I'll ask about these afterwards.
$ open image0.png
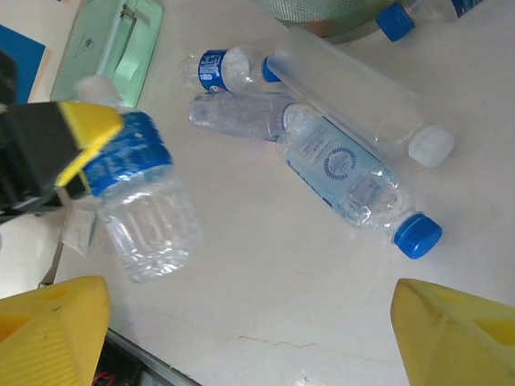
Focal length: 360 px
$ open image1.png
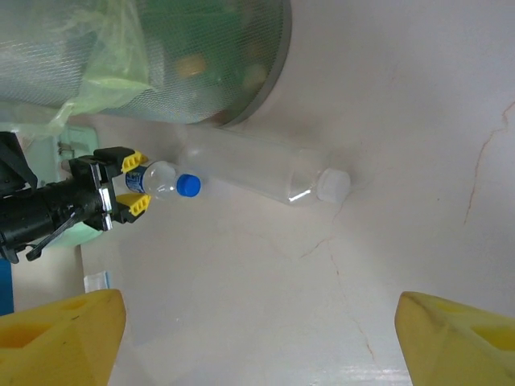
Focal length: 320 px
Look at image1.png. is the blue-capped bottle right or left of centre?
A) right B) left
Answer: B
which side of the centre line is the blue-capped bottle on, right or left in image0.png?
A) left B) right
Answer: B
